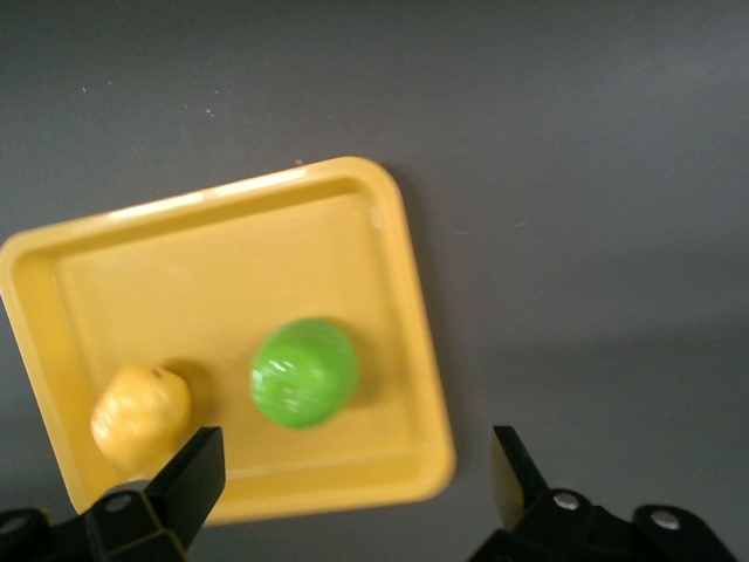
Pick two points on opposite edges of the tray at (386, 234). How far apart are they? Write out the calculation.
Actual span ≈ 31.0 cm
Edges: (37, 402), (426, 319)
Apparent span = sqrt((426 - 37)^2 + (402 - 319)^2) = 398 px
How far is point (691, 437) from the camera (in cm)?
34.2
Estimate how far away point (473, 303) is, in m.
0.341
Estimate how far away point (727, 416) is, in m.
0.337
